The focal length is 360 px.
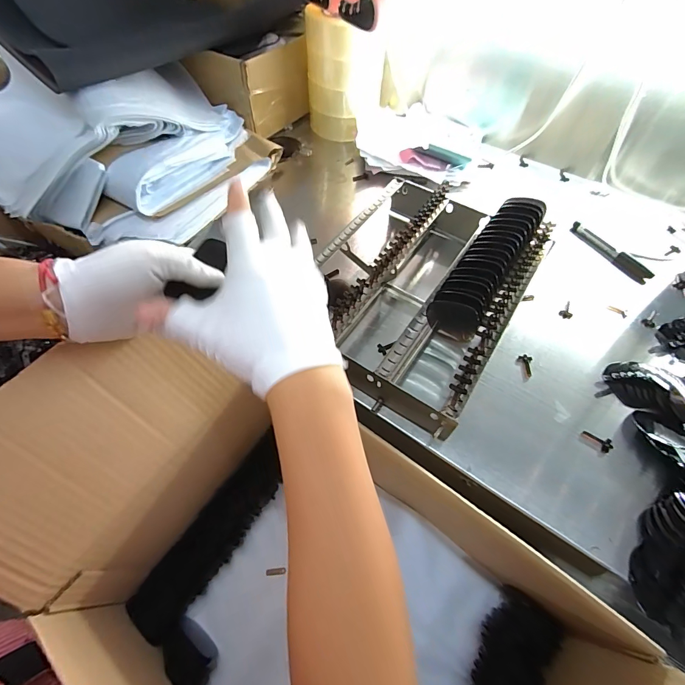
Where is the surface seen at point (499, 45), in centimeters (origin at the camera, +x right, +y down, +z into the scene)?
(29.5, -55.6, 68.4)

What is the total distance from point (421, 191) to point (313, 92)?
1.034 feet

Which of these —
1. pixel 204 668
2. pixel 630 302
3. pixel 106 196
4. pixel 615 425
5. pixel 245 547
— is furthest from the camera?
pixel 106 196

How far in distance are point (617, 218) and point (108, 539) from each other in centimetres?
82.0

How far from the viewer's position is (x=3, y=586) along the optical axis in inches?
10.86

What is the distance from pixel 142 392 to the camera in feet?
1.081

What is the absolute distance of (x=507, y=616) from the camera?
15.53 inches

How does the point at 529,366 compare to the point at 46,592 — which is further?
the point at 529,366

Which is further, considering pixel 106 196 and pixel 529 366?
pixel 106 196

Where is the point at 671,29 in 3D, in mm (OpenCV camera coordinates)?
(500, -475, 554)

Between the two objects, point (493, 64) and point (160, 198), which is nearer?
point (160, 198)

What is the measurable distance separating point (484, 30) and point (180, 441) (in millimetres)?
849

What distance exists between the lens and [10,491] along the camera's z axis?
10.94 inches

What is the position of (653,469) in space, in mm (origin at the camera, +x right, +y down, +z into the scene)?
(327, 134, 384)

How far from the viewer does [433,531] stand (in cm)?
44.1

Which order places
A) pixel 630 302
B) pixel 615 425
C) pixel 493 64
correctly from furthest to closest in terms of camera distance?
pixel 493 64
pixel 630 302
pixel 615 425

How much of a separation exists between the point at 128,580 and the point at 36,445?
197mm

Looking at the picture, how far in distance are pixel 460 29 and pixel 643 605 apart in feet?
2.937

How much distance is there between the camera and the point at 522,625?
1.258 ft

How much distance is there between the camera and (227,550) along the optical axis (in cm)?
42.5

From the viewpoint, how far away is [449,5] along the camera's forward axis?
0.652 m

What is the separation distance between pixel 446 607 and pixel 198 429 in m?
0.344

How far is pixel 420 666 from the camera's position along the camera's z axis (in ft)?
1.299
